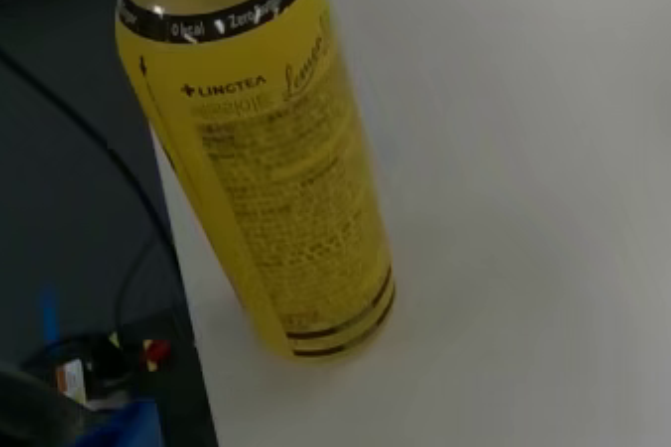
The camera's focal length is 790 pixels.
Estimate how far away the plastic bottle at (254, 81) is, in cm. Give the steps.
Physical span ≈ 6.0 cm
Edge pixels: (148, 117), (342, 52)
Apparent span = √((342 - 148)² + (117 - 52)²) = 205 px
Distance = focal length × physical span / apparent span = 790 × 6.0 / 205 = 23.1 cm
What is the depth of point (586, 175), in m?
0.38
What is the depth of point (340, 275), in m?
0.28
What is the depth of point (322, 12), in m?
0.22
